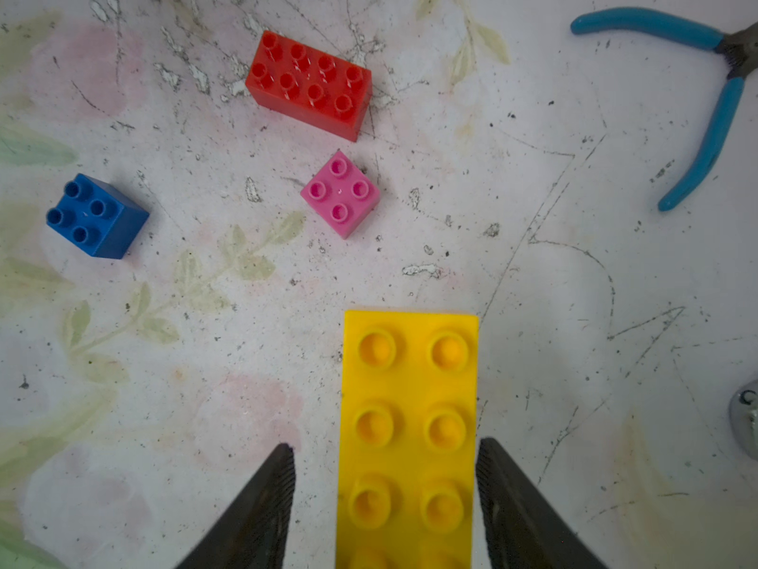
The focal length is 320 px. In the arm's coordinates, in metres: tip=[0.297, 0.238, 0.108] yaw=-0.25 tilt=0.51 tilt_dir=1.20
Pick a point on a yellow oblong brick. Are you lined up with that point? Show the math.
Yellow oblong brick: at (407, 433)
Where the gripper would land: (384, 460)
Offset right in the picture ≈ 0.004 m
Offset up in the picture ≈ 0.017 m
Picture right, in the arm's axes = (cos(yaw), sin(yaw)) = (cos(-0.25), sin(-0.25)) = (0.969, -0.247)
Picture up, in the arm's axes = (-sin(yaw), cos(yaw)) = (0.247, 0.969)
Move = offset right × picture right + offset up × picture up = 0.004 × (0.969, -0.247) + 0.017 × (0.247, 0.969) = (0.008, 0.015) m
Goal = tip + move = (0.297, 0.238) + (0.008, 0.015) = (0.305, 0.253) m
Distance to move = √(0.008² + 0.015²) = 0.017 m
Lined up (within 0.02 m)? 0.017 < 0.02, so yes
